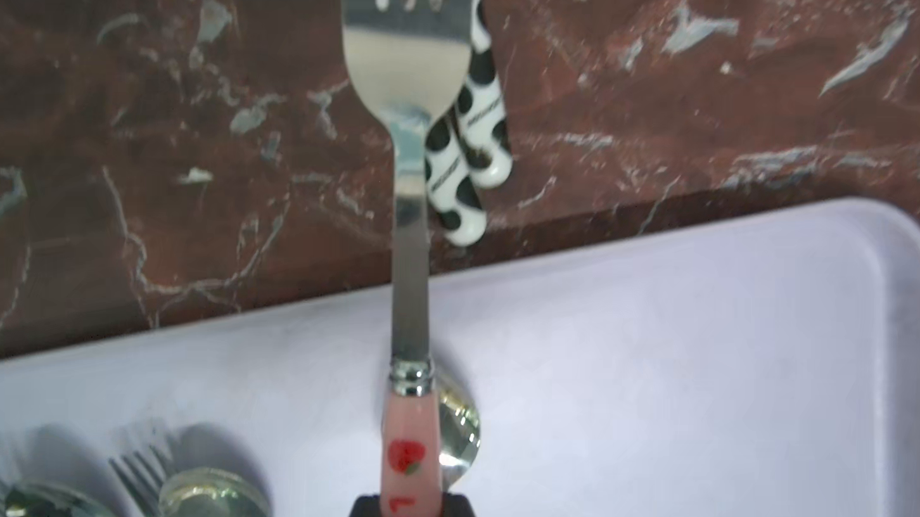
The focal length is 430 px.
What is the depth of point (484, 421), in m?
0.16
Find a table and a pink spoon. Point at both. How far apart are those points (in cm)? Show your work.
Table: at (31, 90), depth ≈ 14.8 cm
Pink spoon: at (460, 431), depth ≈ 15.3 cm
Gap across the image ≈ 18.8 cm
Depth gap = 15.3 − 14.8 = 0.5 cm
Distance = √(gap across the image² + depth gap²) = √(18.8² + 0.5²) = 18.8 cm
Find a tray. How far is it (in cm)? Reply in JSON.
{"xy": [723, 353], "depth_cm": 15.9}
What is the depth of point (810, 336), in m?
0.16
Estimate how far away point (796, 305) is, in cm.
15.6
